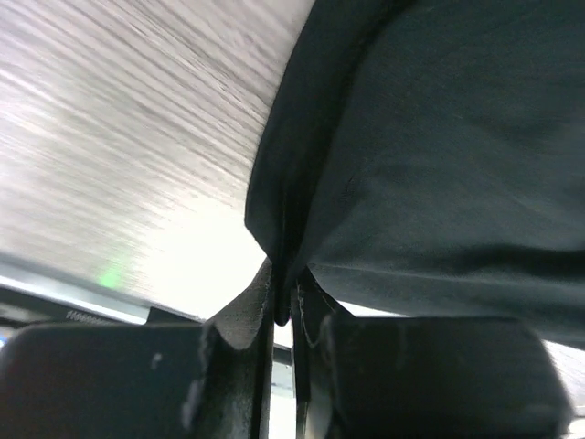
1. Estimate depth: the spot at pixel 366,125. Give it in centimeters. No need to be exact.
11 cm
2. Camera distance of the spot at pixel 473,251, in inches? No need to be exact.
6 in
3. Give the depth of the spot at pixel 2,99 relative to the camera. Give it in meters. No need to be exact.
0.10 m
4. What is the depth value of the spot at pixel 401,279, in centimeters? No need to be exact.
17 cm
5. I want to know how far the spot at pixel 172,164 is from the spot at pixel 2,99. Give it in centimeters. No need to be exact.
5 cm
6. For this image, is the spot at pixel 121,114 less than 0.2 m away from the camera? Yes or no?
yes
